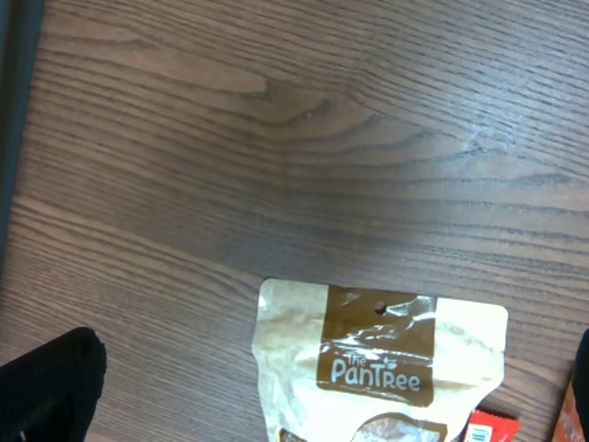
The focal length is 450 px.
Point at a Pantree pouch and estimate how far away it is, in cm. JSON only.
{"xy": [380, 360], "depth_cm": 27.1}
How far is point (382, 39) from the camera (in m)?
0.26
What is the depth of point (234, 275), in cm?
29.3
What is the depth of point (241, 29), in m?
0.26
